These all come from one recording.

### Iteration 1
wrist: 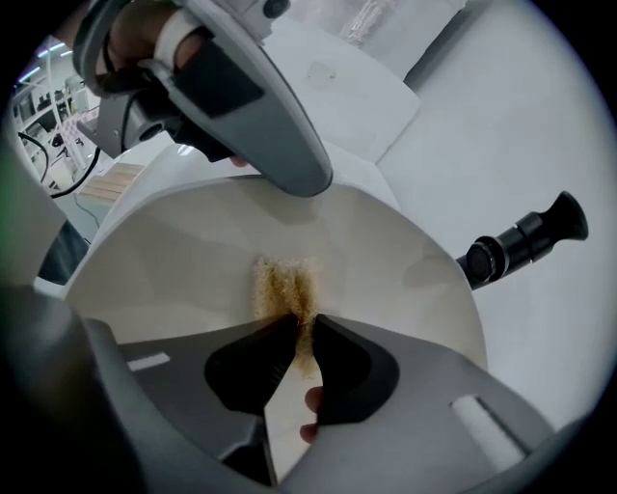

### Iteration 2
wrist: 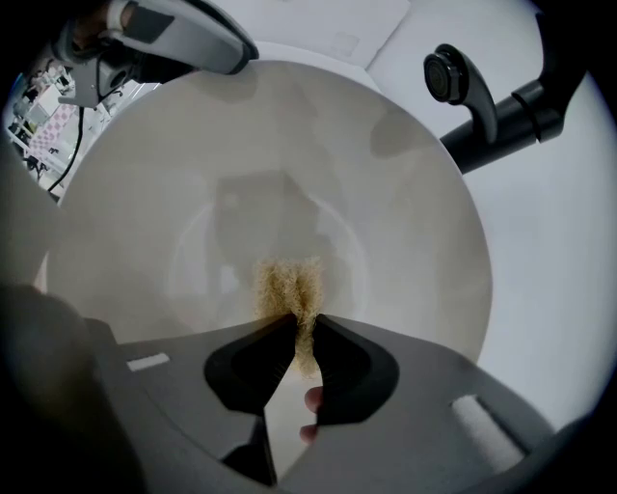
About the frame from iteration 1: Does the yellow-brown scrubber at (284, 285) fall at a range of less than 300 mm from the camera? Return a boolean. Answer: true
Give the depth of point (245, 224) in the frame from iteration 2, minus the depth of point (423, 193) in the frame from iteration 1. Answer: -147 mm
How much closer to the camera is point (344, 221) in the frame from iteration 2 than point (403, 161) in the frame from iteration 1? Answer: 184 mm
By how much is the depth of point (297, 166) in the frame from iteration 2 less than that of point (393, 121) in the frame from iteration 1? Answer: 179 mm
